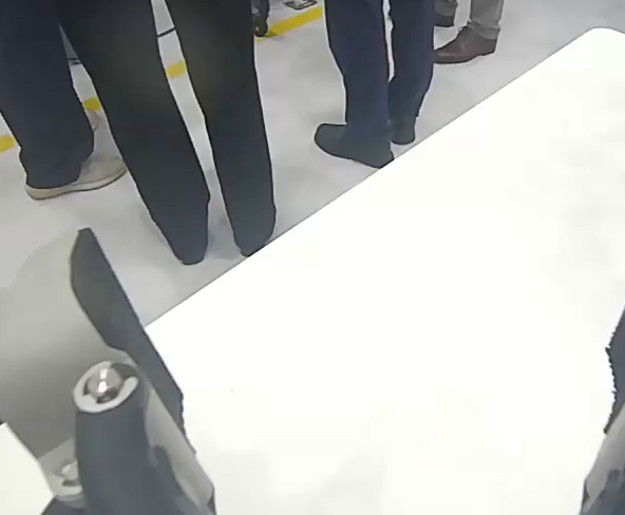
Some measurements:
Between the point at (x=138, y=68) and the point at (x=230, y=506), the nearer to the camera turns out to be the point at (x=230, y=506).
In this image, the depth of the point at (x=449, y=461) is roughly 311 mm.
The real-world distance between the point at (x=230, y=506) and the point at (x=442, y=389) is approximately 152 mm.
